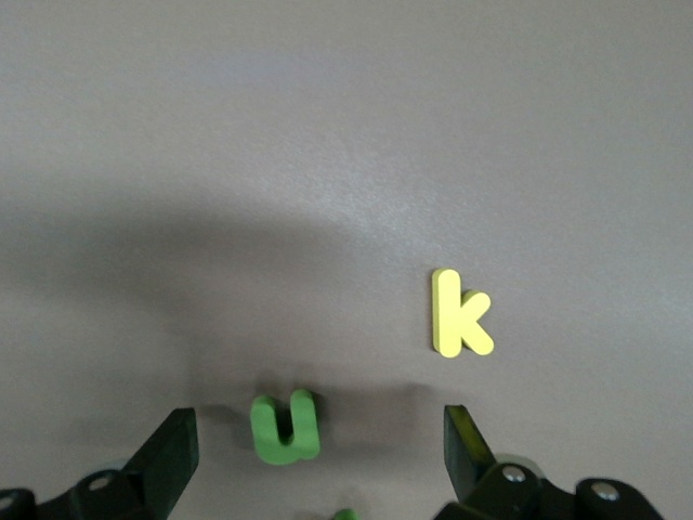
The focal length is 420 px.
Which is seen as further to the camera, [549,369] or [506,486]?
[549,369]

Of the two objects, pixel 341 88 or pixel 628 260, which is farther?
pixel 628 260

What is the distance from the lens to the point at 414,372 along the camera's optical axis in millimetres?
164

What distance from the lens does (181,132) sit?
0.475 ft

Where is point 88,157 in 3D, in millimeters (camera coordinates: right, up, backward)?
(-88, 35, -141)

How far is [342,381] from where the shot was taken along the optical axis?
160 mm

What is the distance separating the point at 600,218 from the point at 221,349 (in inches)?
6.28

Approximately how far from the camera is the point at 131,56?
0.141 metres

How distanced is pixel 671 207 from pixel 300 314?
16.3cm

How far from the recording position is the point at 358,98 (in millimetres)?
154

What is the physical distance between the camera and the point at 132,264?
14.5cm

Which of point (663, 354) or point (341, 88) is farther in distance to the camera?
point (663, 354)

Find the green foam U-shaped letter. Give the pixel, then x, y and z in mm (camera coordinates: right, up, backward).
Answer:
[284, 451], at (-23, -69, -151)

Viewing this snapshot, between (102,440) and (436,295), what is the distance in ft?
0.430

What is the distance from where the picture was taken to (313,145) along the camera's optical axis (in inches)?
5.99

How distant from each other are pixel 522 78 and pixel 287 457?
16.9cm

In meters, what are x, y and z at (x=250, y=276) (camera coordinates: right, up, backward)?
(-0.035, -0.005, -0.152)

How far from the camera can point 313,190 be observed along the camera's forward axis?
6.04 inches
